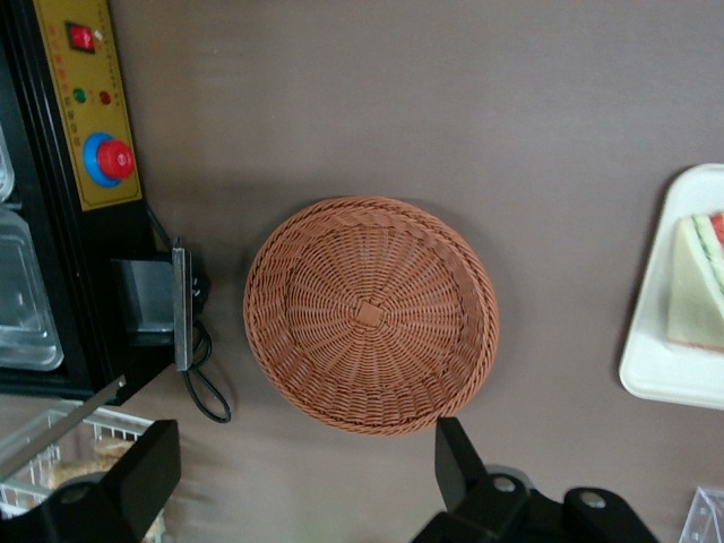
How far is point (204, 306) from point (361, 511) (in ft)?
1.260

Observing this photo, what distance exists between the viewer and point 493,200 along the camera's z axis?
481 millimetres

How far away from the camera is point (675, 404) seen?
1.692 ft

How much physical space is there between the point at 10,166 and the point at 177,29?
22.4 centimetres

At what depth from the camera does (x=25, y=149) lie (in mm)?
412

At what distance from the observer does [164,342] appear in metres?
0.540

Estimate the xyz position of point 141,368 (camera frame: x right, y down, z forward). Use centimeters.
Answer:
(-27.3, 11.1, 53.3)

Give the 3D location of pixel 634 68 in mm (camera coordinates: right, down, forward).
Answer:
(258, -201, 419)

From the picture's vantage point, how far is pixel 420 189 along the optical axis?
49.1cm

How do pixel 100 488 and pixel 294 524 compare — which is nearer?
pixel 100 488

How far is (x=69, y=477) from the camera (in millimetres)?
670

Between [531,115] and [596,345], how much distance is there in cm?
27.3

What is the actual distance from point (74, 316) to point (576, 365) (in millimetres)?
568

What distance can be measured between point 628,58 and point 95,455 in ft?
2.866

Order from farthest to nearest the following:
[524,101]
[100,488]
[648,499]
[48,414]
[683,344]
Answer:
[48,414] → [648,499] → [683,344] → [524,101] → [100,488]

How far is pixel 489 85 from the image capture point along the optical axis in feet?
1.463

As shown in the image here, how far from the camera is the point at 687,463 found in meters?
0.536

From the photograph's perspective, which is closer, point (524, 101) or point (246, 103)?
point (524, 101)

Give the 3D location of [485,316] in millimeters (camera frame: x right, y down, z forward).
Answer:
(127, 41, 463)

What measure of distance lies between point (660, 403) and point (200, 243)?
1.957ft

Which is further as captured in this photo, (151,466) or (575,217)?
(575,217)

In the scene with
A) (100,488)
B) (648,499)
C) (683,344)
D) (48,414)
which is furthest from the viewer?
(48,414)

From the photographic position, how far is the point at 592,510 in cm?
9.4
